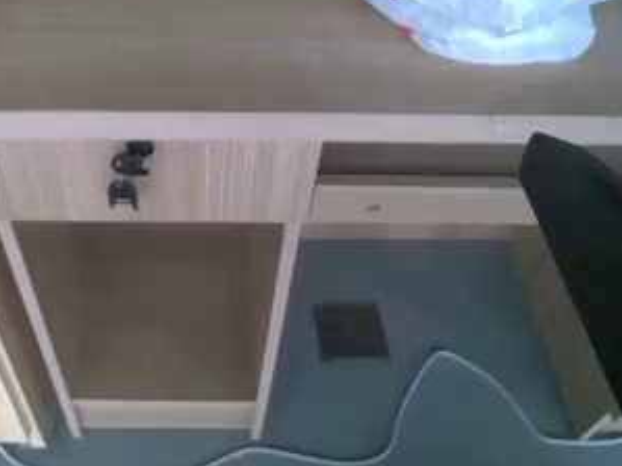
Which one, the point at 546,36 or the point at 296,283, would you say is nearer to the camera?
the point at 546,36

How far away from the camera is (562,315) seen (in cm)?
117.6

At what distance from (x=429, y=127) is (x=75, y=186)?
0.935 feet

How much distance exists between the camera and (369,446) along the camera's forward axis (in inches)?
42.62

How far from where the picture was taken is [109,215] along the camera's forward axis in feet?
1.884

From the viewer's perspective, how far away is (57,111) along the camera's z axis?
0.469 metres

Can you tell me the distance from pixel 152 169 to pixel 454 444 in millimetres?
758

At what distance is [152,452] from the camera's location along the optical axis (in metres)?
1.009

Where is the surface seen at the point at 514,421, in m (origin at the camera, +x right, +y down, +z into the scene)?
(0.303, 0.289, 1.144)

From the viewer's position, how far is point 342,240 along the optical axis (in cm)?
128.9

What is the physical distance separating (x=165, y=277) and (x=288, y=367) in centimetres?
25.3

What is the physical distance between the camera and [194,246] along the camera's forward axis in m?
1.071

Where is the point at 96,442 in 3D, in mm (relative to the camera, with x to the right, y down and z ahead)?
(-323, 315, 998)

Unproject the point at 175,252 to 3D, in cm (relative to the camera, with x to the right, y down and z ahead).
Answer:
(-21.7, 3.3, 106.0)

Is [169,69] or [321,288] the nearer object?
[169,69]

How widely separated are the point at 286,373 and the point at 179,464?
0.222 meters

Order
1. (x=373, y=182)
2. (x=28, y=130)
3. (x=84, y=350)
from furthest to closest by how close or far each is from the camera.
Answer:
(x=84, y=350) → (x=373, y=182) → (x=28, y=130)

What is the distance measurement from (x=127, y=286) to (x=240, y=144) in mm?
550

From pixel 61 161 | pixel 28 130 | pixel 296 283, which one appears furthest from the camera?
pixel 296 283

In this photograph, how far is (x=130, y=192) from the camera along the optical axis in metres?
0.541

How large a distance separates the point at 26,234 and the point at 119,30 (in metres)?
0.239

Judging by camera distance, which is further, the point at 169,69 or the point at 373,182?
the point at 373,182

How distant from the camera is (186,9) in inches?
22.01
